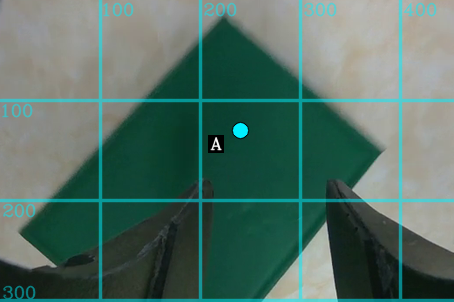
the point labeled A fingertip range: 15.3 cm
